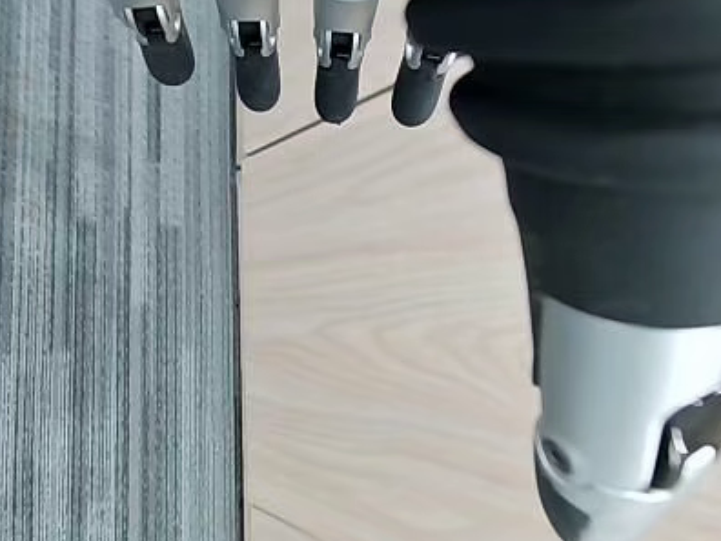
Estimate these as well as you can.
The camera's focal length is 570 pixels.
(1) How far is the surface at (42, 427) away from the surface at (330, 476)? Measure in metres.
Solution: 0.301m.
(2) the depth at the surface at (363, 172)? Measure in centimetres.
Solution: 52.5cm.
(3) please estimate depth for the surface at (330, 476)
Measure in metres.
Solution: 0.569m.
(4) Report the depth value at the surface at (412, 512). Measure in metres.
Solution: 0.486m.
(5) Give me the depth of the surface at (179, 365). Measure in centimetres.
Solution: 67.6cm.
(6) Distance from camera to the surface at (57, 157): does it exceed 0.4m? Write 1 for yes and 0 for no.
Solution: 1
